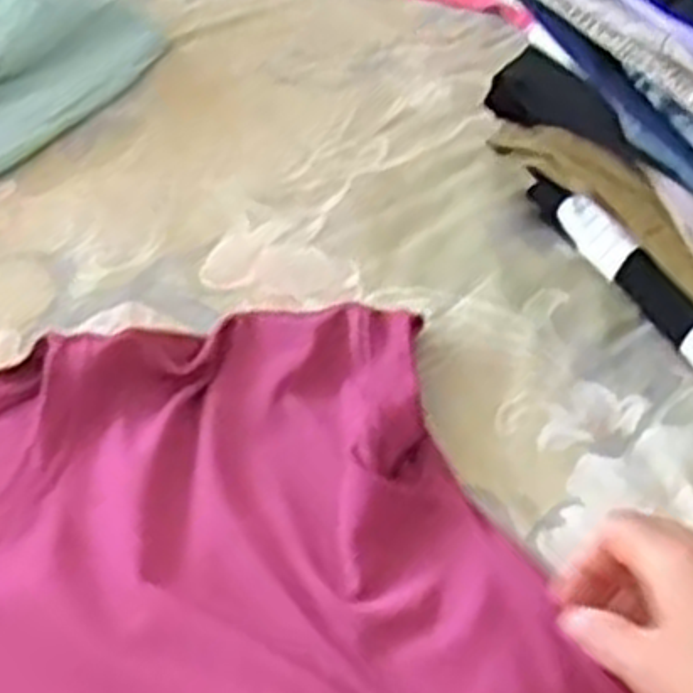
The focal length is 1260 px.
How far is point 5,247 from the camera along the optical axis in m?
0.844

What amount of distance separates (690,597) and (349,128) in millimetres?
510

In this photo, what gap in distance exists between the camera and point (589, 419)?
2.262 ft

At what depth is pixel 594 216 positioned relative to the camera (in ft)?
2.515

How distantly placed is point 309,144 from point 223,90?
0.118 m

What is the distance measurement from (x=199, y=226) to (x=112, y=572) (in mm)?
275

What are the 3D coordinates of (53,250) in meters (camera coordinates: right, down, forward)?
(-0.180, -0.062, 0.820)

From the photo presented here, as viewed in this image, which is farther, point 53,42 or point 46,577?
point 53,42

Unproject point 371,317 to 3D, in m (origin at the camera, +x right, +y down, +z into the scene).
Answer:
(0.015, -0.017, 0.733)

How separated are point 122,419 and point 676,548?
312 mm

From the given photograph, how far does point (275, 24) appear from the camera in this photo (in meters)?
1.065

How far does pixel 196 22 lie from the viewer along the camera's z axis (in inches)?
41.94

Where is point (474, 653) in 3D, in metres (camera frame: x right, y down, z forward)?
(0.058, 0.135, 0.582)

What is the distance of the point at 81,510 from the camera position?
65.8 cm

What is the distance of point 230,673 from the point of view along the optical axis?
0.584 metres

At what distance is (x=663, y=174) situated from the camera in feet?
2.276

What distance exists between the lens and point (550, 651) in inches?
22.77

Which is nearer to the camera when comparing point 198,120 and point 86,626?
point 86,626

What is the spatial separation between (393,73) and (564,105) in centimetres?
25.4

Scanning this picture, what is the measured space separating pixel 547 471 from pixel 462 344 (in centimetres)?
11.3
